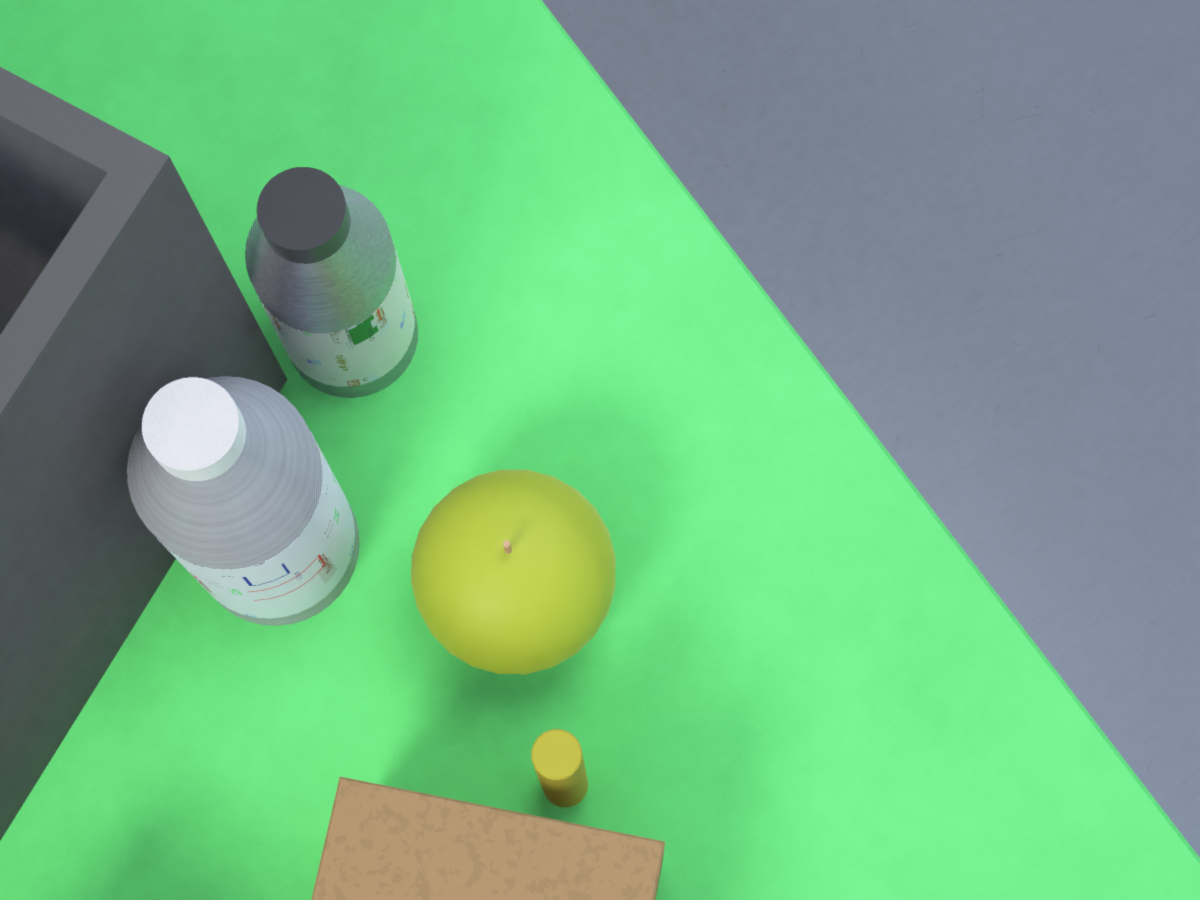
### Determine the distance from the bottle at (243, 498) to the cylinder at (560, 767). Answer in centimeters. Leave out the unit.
13.8

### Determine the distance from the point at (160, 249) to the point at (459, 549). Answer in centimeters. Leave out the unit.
16.1

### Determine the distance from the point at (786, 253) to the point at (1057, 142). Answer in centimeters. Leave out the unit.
23.9

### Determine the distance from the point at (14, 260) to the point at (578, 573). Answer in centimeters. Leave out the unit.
26.5

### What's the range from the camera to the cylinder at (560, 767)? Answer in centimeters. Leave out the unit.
71.5

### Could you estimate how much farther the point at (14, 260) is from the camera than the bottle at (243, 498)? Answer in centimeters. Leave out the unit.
15.3

